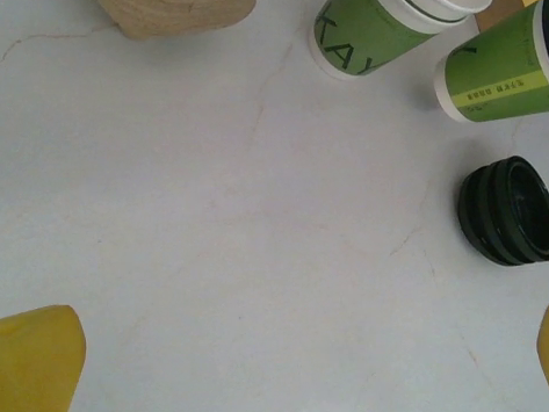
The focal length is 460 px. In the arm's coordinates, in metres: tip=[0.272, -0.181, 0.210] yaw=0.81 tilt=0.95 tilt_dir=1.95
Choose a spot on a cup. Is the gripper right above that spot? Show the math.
Cup: pixel (511, 80)
Where the gripper would land: (135, 337)
Gap right in the image: about 0.208 m
Gap up in the image: about 0.163 m
Image right, in the arm's axes = (cos(yaw), sin(yaw)) = (cos(0.81), sin(0.81)) = (0.689, 0.724)
Image up, in the arm's axes = (-sin(yaw), cos(yaw)) = (-0.724, 0.689)
Move = gap right * image right + gap up * image up = 0.208 * (0.689, 0.724) + 0.163 * (-0.724, 0.689) = (0.025, 0.263) m
Goal = tip + move = (0.272, -0.181) + (0.025, 0.263) = (0.297, 0.082) m
Length of the move = sqrt(0.025^2 + 0.263^2) = 0.264 m
Lined up (within 0.02 m)? 0.264 >= 0.02, so no
